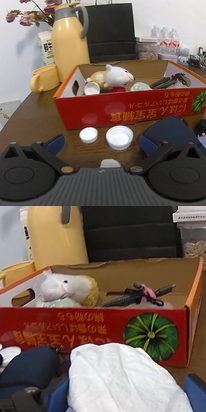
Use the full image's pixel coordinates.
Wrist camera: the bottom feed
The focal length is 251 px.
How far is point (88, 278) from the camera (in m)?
0.427
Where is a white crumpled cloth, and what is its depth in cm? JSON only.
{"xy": [130, 396], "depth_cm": 12.0}
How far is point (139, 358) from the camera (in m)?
0.143
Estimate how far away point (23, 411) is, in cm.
7.5
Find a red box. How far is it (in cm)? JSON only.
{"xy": [76, 325], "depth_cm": 27.9}
